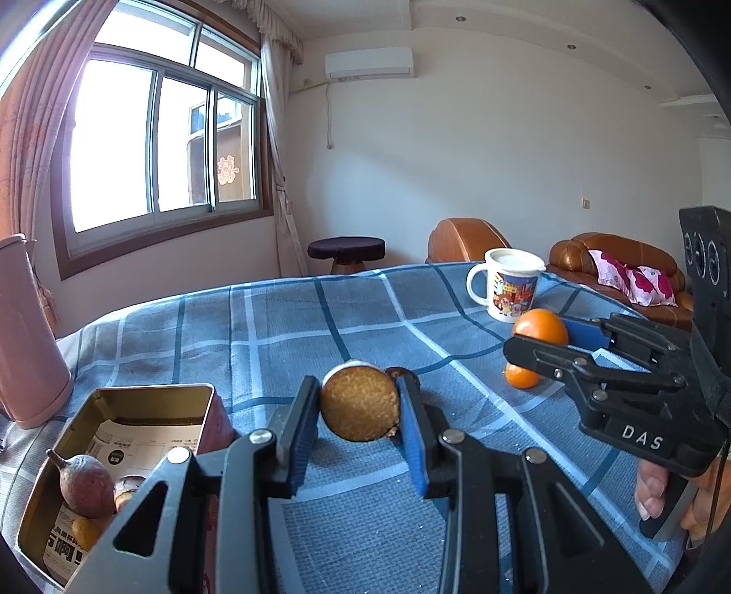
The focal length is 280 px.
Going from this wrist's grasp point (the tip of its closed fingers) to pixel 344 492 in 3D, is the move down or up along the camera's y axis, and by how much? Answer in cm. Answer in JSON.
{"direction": "down", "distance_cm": 8.6}

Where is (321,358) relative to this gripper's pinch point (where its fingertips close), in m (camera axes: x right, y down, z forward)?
(-0.040, 0.017, 0.183)

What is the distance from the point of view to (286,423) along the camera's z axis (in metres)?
0.085

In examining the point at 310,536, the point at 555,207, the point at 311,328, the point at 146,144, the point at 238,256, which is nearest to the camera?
the point at 310,536

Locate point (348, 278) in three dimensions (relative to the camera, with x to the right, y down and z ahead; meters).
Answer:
(-0.014, -0.052, 0.426)

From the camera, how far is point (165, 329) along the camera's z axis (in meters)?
0.316

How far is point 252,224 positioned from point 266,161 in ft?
1.938

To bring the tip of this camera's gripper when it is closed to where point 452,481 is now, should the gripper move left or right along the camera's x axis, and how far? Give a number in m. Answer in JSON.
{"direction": "right", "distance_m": 0.027}

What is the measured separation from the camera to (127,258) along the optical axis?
900 mm

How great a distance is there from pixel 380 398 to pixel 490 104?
2.766 m

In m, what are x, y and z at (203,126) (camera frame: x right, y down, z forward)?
(-0.999, -1.215, 1.315)

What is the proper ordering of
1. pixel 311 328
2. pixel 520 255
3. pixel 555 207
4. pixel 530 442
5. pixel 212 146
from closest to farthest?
pixel 530 442 < pixel 311 328 < pixel 520 255 < pixel 212 146 < pixel 555 207

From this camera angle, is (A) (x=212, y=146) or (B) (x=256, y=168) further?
(B) (x=256, y=168)

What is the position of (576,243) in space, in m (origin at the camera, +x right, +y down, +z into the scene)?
(1.943, -0.616, 1.859)

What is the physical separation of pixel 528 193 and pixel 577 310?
7.621 feet

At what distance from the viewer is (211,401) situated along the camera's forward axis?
17.8 centimetres

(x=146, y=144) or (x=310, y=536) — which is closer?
(x=310, y=536)

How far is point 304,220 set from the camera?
248.9 cm

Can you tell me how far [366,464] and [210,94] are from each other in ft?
6.921

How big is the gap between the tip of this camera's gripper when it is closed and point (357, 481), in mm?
90

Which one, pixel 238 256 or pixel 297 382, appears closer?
pixel 297 382

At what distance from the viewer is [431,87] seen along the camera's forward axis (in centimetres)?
180.4

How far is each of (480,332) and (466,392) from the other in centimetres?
14.2

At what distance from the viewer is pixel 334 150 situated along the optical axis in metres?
2.198

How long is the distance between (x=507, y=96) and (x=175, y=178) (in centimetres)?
272.4

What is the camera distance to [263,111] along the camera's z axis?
1.787 metres

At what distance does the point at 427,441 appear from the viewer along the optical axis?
7.6 centimetres
